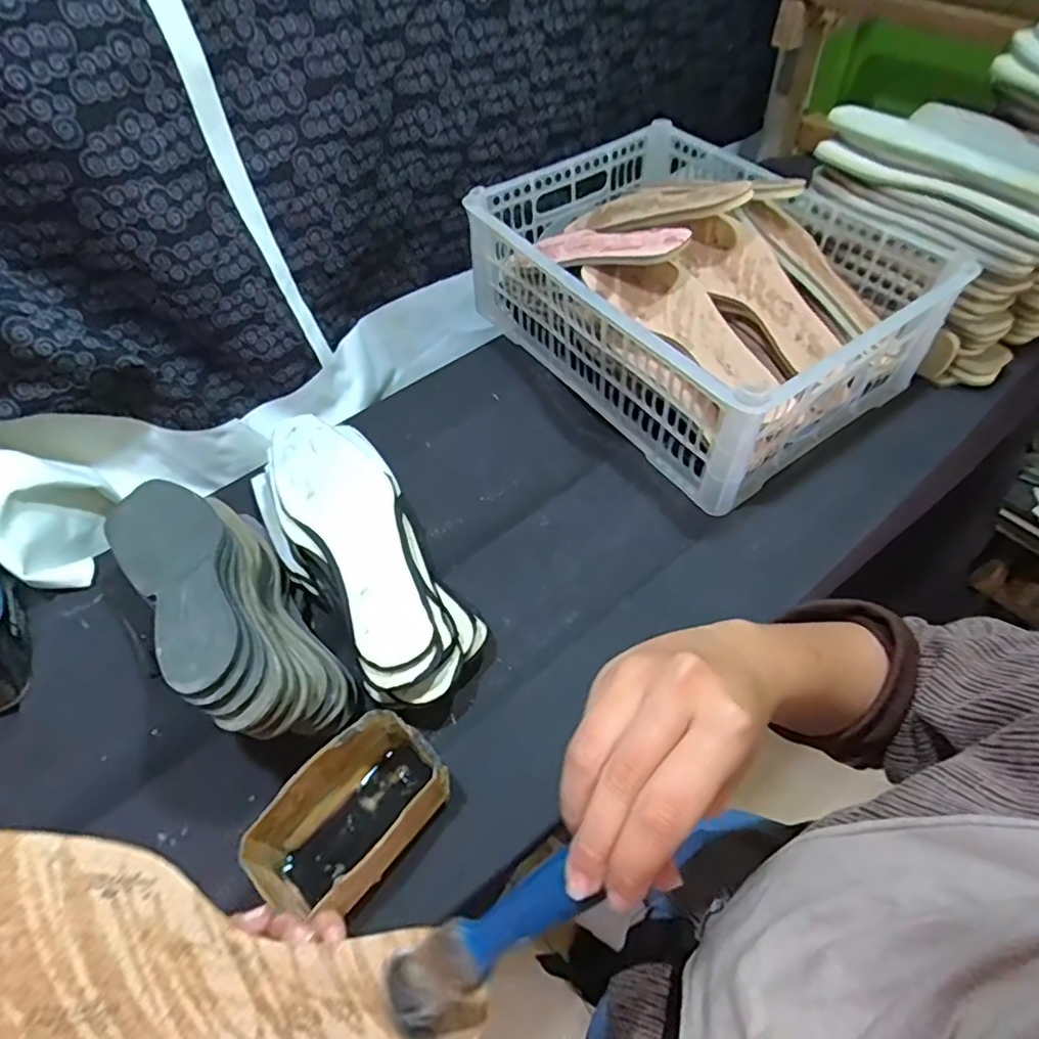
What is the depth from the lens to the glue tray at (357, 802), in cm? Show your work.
Edge pixels: (418, 731), (269, 907)
Actual size across the view ≈ 15.7 cm
Apparent size = sqrt((418 - 269)^2 + (907 - 731)^2) = 231 px
Focal length ≈ 600 px
Distance from the camera = focal length * actual size / apparent size = 600 * 15.7 / 231 = 40.8 cm
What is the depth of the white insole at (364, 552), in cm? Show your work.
Edge pixels: (280, 426), (429, 648)
Actual size across the view ≈ 22.9 cm
Apparent size = sqrt((429 - 280)^2 + (648 - 426)^2) = 267 px
Distance from the camera = focal length * actual size / apparent size = 600 * 22.9 / 267 = 51.5 cm
